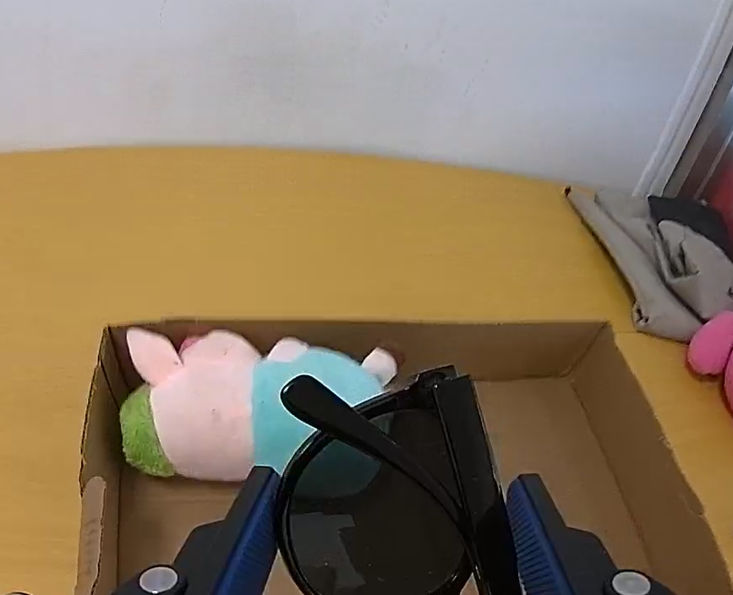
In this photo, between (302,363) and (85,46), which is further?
(85,46)

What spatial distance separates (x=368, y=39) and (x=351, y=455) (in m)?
0.738

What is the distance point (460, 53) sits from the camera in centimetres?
74.7

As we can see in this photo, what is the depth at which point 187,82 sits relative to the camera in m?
0.702

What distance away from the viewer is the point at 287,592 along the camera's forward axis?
12.14 inches

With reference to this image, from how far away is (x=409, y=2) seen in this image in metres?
0.680

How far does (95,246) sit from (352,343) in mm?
342

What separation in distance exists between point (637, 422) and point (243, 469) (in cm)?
33.7

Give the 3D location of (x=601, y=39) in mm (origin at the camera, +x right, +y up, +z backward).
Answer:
(392, 453, -747)

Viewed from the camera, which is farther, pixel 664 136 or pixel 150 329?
pixel 664 136

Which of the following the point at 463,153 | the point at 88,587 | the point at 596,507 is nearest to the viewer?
the point at 88,587

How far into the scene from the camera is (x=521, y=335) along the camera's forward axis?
453 mm

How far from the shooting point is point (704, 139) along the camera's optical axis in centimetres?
86.6

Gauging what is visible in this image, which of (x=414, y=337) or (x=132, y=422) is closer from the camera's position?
(x=132, y=422)

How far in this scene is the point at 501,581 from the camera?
0.094m

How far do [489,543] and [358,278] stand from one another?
1.633 feet

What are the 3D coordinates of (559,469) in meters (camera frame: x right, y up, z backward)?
(0.174, -0.154, -0.429)

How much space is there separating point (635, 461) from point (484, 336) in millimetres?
183

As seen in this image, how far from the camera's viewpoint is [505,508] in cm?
9.9

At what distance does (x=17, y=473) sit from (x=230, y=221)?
392 mm

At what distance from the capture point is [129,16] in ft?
2.004

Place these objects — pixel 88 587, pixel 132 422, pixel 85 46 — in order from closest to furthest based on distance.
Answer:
pixel 88 587
pixel 132 422
pixel 85 46

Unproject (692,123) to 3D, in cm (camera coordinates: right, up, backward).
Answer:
(66.1, 37.4, -87.5)
